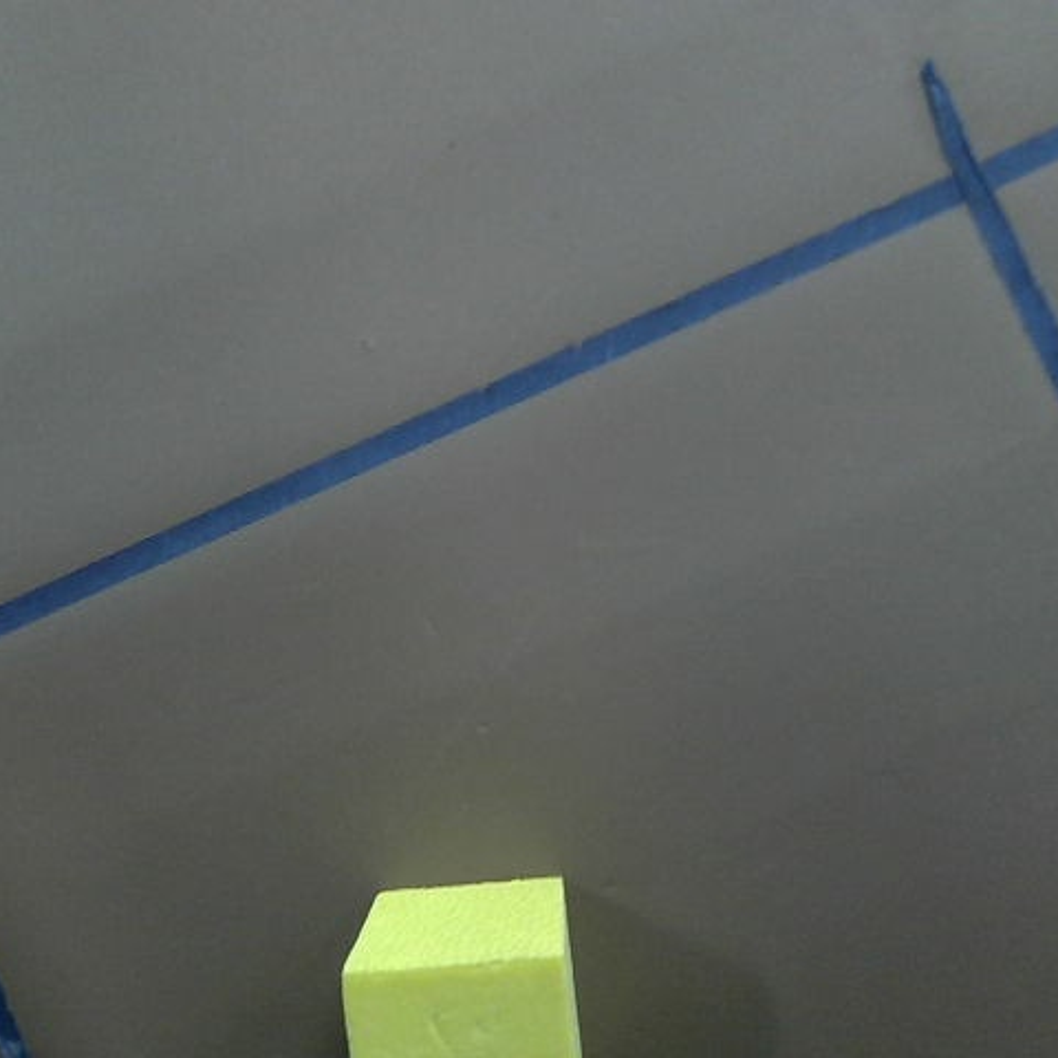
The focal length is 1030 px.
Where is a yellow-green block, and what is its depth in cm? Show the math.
Pixel: (459, 970)
Opposite edges: (342, 985), (570, 966)
Apparent size = √((570 - 342)² + (985 - 966)²) = 229 px
Real size ≈ 6.2 cm
Depth = focal length · real size / apparent size = 1030 · 6.2 / 229 = 27.9 cm
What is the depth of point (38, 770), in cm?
34.4
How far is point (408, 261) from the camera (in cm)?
33.5
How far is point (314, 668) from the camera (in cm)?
33.7
